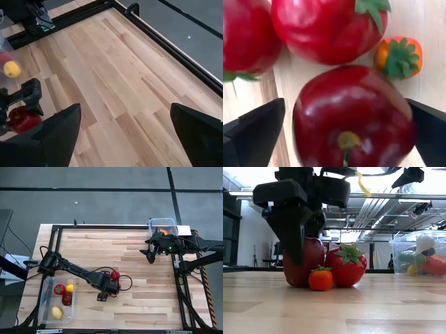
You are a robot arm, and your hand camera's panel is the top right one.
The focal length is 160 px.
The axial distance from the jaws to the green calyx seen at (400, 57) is 1.3 centimeters.
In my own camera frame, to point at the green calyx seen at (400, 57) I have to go up.
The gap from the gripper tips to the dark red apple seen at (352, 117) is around 3.6 centimeters.
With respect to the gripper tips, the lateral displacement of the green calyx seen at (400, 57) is 3.8 centimeters right.
